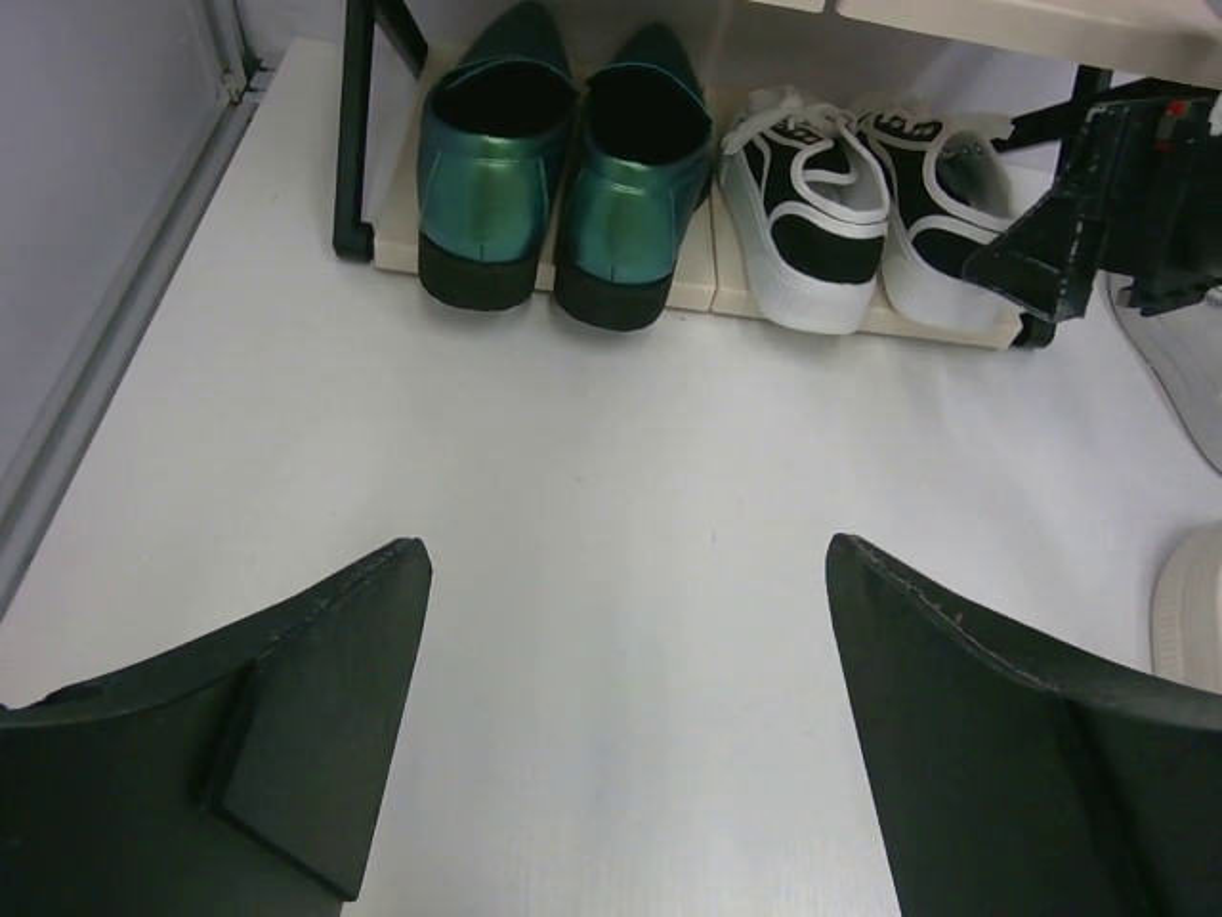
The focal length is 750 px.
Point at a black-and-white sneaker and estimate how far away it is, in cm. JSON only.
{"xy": [804, 186], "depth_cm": 44.9}
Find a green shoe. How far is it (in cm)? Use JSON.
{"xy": [499, 119], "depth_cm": 43.7}
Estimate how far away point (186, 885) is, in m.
0.072
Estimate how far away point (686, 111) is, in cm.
45.6
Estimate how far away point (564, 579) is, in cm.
40.5
